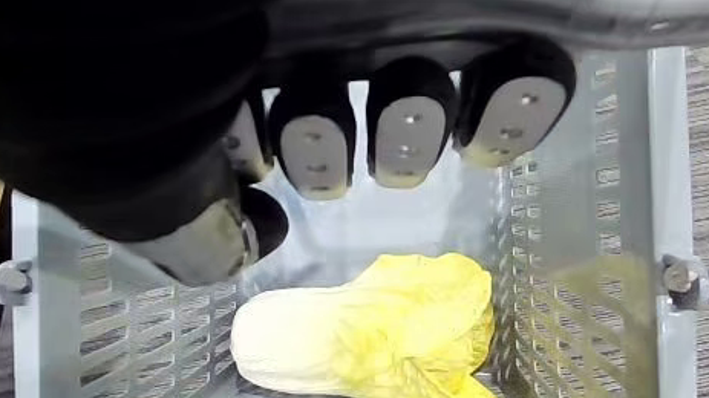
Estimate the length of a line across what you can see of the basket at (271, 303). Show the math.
Real size ≈ 24.0 cm
Edge pixels: (17, 307), (668, 299)
Apparent size = √((668 - 17)² + (307 - 299)²) = 651 px
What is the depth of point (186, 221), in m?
0.080
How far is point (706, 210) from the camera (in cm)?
58.2
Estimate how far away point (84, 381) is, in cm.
21.7
